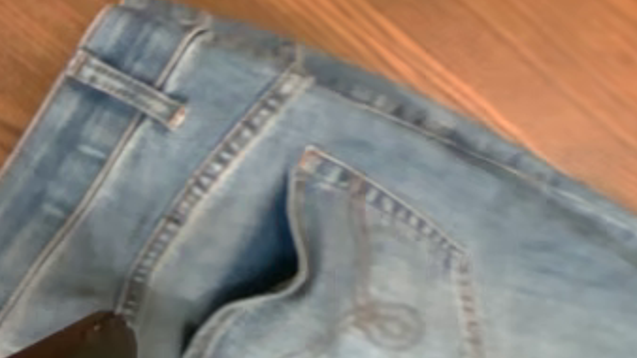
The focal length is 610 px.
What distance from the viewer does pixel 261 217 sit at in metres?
0.342

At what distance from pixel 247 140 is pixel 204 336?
4.06 inches

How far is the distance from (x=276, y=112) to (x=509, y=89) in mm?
140

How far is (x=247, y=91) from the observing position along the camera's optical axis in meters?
0.338

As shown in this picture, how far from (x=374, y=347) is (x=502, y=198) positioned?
11.1cm

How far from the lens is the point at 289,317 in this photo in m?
0.338

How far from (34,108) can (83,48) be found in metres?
0.039

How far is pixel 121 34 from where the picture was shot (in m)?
0.340

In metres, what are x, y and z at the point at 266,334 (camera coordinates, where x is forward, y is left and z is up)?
(0.337, 0.025, -0.081)

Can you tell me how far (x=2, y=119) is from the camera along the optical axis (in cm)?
33.6

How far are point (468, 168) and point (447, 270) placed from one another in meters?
0.059

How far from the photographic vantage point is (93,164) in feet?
1.109

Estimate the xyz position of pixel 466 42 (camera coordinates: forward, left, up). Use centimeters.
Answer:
(35.5, -8.9, 8.2)

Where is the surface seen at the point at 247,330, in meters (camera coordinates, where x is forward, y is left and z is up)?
(0.337, 0.035, -0.078)

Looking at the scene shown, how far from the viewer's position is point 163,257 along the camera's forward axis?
0.340 meters

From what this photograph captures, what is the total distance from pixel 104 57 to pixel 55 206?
0.261ft

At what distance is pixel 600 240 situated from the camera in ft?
1.168

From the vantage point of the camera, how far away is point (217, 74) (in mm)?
339
